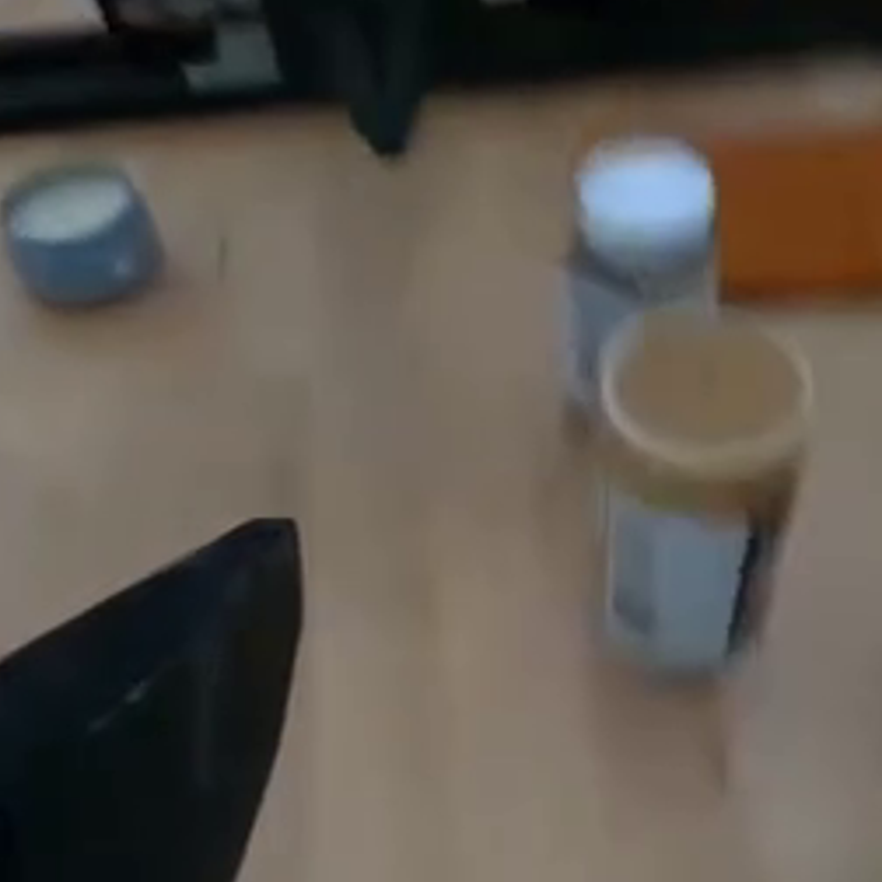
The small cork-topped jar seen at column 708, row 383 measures 0.05 metres across.
